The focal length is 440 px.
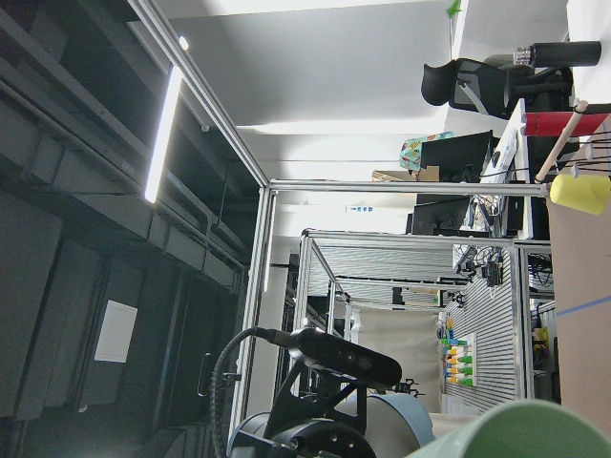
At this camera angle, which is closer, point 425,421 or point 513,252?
point 425,421

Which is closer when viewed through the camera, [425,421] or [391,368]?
[391,368]

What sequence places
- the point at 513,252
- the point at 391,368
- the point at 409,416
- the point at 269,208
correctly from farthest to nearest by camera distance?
the point at 513,252
the point at 269,208
the point at 409,416
the point at 391,368

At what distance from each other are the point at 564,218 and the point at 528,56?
1.653 feet

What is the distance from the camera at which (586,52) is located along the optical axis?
1.28 meters

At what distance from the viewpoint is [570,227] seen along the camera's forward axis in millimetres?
1191

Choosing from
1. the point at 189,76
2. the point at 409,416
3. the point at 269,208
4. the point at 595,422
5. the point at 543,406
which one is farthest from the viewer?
the point at 269,208

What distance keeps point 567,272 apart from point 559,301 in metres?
0.10

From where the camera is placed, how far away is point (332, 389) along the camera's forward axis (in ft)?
1.14

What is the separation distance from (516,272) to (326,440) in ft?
5.93

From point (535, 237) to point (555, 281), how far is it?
0.69 m

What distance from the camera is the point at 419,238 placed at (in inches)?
84.63

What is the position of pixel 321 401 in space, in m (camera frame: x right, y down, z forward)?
(0.012, 0.136, 0.345)

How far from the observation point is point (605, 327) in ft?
3.19

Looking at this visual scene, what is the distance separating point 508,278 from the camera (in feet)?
6.33

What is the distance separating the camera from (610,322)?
0.95 m

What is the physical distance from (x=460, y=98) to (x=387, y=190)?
198.7 cm

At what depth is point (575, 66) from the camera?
1.31 meters

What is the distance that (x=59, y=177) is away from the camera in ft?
9.50

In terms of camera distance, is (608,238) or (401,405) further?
(608,238)

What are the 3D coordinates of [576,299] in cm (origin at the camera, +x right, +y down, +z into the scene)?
(70.2, 18.6, 114.1)

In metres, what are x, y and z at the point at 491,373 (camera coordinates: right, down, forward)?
(0.918, 0.724, 2.177)

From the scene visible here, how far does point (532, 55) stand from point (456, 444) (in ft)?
4.64
